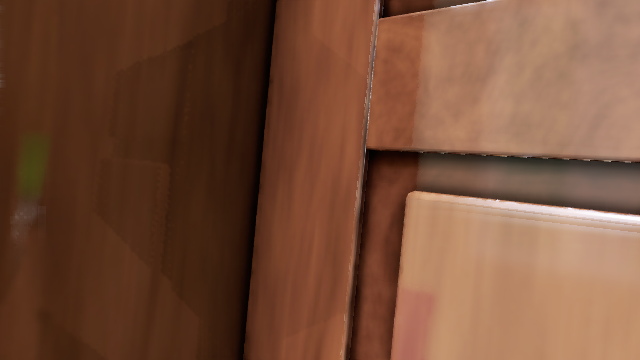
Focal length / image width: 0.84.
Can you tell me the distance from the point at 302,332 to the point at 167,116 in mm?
145

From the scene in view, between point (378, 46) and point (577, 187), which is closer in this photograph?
point (577, 187)

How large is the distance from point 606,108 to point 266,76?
0.21 metres

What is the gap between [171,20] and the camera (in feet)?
0.98

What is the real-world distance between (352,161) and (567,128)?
0.369 feet

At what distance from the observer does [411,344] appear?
0.840 feet

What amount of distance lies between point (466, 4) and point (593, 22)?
0.194ft

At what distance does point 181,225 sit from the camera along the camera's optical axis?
313mm

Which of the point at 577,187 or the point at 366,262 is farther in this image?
the point at 366,262

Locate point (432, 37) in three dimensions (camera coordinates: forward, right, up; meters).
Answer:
(0.261, 0.055, 0.069)

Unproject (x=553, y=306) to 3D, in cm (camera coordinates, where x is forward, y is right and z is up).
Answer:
(21.2, 9.2, -5.0)

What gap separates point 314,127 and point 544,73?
0.437ft

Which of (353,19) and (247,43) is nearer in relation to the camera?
(353,19)

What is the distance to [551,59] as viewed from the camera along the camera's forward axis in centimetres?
22.1

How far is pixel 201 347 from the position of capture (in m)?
0.33

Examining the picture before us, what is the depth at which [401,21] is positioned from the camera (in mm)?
275

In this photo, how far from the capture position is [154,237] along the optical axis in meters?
0.30

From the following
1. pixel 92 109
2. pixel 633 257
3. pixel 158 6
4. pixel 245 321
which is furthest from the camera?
pixel 245 321

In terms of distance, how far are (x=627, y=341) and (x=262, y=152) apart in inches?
8.86

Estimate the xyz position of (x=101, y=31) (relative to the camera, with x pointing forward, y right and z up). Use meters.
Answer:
(0.271, -0.110, 0.075)

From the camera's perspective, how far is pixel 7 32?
0.24 meters

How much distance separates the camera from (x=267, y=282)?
13.18 inches

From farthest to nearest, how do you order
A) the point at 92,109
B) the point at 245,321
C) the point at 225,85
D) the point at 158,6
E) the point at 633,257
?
1. the point at 245,321
2. the point at 225,85
3. the point at 158,6
4. the point at 92,109
5. the point at 633,257
